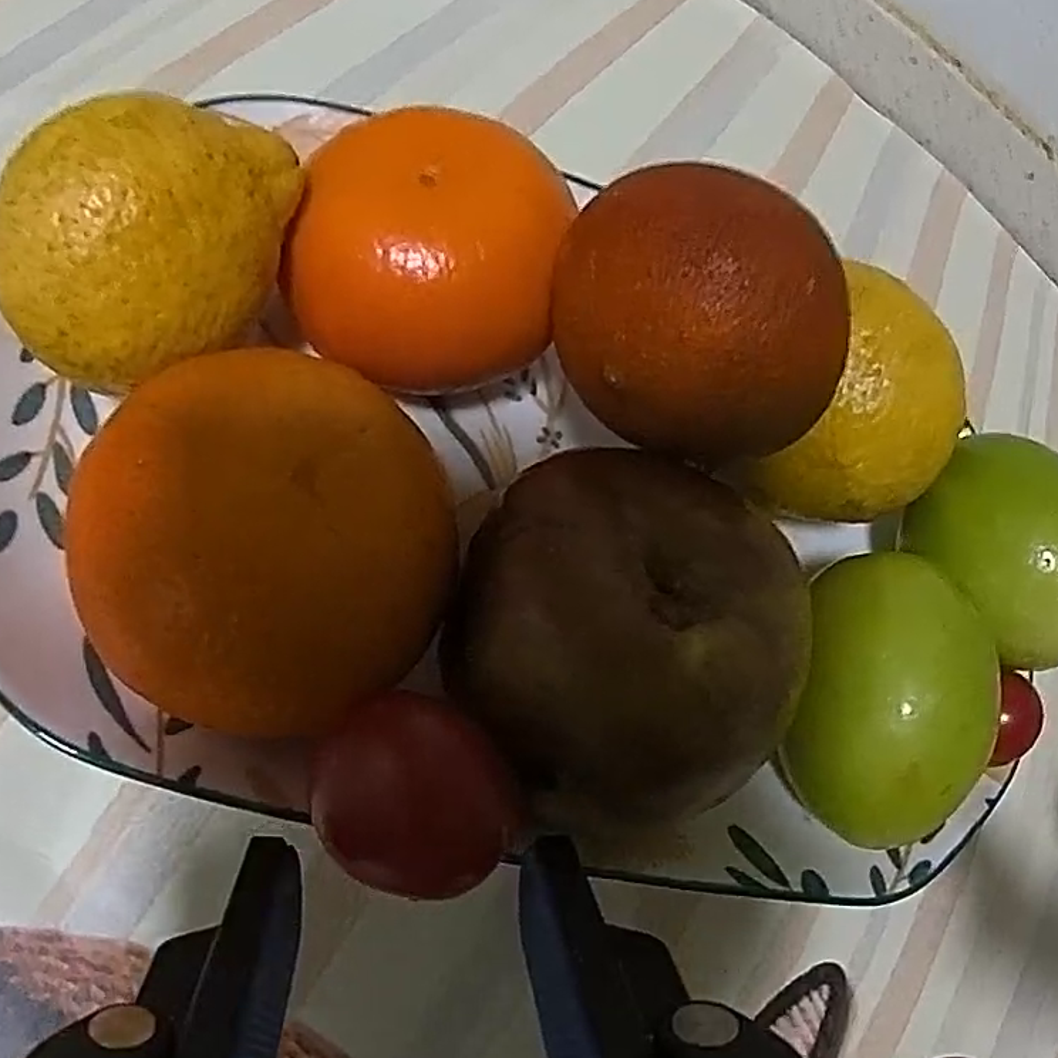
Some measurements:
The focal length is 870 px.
Query: Let's figure out how wide the small red fruit at column 415, row 811 is. Use centimetres. A rough figure will do. Leave out the unit.
Result: 3
Query: What's the distance from my viewpoint to the lemon at column 140, row 214, in centimetres? A rough figure will do. Leave out the unit.
Result: 12
